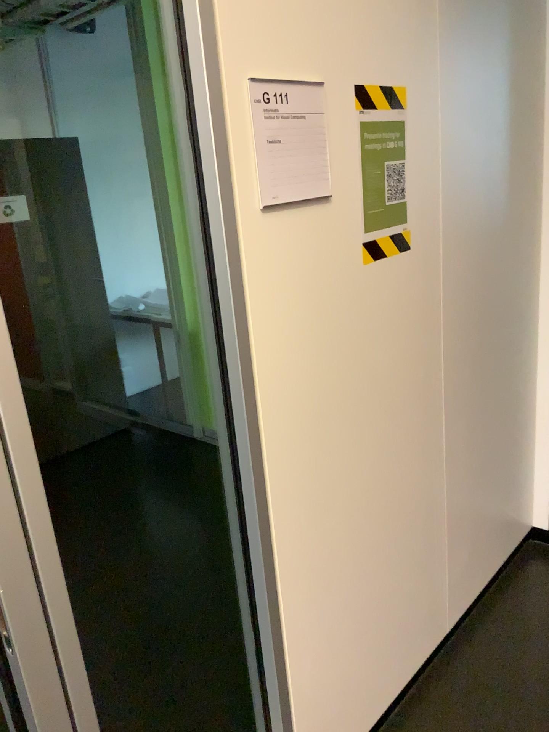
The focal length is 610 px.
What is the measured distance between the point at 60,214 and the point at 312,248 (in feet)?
9.21

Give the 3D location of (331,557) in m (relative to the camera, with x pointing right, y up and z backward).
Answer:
(0.14, -0.47, -1.44)

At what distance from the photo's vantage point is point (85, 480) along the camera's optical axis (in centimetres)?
346

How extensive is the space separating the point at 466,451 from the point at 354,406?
71cm

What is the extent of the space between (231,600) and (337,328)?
1.45 m

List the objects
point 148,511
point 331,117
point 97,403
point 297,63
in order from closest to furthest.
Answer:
point 297,63
point 331,117
point 148,511
point 97,403

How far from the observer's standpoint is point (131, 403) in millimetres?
4328

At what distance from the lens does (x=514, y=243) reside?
203 cm

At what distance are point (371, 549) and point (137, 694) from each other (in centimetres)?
96

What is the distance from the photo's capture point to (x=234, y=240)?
1074mm

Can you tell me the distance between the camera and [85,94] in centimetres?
432

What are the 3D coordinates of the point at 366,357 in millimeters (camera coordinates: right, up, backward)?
(220, 1, -1447)

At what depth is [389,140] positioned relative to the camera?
55.5 inches

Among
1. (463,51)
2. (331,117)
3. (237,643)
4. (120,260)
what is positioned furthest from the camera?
(120,260)

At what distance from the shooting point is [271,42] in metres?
1.09

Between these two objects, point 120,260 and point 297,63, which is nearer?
point 297,63

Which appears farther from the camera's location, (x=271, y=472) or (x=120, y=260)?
(x=120, y=260)

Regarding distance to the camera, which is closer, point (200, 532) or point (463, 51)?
point (463, 51)

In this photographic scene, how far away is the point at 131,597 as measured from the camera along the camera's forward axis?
95.1 inches

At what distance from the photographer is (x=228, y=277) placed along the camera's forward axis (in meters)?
1.09

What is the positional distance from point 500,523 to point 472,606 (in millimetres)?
330

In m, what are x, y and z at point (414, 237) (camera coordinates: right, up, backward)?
(0.36, 0.31, -1.56)

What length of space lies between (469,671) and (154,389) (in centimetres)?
300
